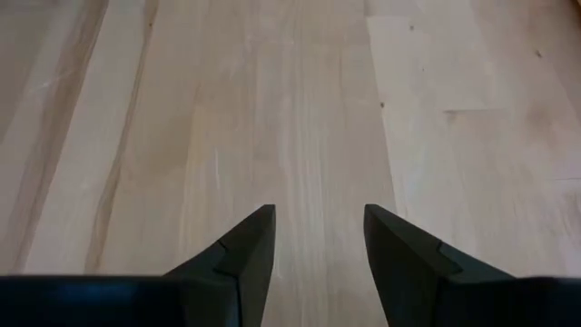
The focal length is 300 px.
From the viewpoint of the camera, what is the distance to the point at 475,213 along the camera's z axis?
0.609 ft

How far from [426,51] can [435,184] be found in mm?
115

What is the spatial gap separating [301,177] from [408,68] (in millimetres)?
125

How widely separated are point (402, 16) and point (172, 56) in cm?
19.9

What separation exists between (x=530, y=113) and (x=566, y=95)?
0.03m

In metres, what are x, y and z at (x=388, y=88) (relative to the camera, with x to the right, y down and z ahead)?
(0.074, -0.058, 0.225)

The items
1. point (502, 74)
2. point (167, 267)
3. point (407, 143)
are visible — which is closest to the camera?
point (167, 267)

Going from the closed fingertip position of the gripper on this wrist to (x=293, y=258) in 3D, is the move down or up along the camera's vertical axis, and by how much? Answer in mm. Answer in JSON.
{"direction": "down", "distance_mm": 38}

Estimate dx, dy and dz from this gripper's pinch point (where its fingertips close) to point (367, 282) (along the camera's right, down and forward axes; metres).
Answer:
(0.034, 0.051, 0.063)

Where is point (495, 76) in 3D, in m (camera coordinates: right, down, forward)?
(0.158, -0.068, 0.226)

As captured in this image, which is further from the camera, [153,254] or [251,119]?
[251,119]

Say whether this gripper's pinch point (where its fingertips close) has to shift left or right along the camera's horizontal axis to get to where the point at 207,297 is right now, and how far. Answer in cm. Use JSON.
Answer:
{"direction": "left", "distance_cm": 2.3}

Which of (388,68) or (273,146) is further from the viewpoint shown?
(388,68)

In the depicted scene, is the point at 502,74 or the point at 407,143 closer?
the point at 407,143

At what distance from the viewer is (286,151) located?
0.21m

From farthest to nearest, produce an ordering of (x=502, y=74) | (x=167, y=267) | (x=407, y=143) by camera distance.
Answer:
(x=502, y=74) → (x=407, y=143) → (x=167, y=267)

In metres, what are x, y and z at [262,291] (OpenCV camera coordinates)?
(-0.008, 0.036, 0.083)

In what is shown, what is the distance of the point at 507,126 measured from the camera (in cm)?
20.9

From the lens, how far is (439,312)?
60mm

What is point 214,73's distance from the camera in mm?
236

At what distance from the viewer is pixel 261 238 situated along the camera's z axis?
0.256ft

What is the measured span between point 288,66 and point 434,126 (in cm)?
12.0

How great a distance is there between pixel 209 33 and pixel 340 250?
0.678 feet

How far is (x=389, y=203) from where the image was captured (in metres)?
0.19

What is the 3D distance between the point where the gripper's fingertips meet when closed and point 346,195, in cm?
8.8

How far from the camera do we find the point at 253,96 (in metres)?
0.23

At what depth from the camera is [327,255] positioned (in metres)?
0.18
